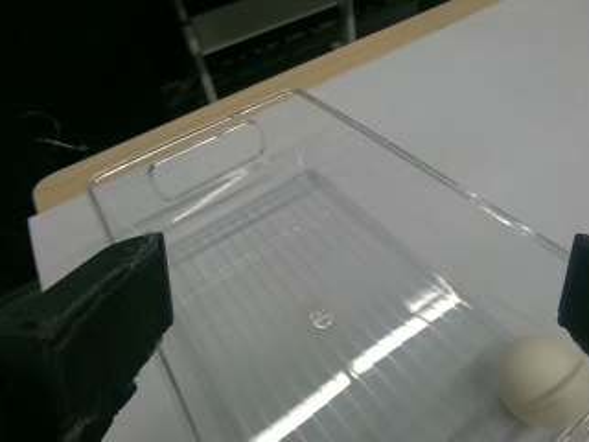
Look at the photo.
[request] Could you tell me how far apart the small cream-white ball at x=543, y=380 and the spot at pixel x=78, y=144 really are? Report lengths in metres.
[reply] Straight line: 1.641 m.
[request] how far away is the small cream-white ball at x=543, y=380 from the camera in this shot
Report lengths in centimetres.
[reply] 15.8 cm, roughly.
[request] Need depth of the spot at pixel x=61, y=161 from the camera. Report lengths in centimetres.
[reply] It's about 141.9 cm away.
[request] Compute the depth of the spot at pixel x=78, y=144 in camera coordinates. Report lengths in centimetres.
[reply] I'd say 150.0 cm.
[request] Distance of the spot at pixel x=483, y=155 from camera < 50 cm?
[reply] yep
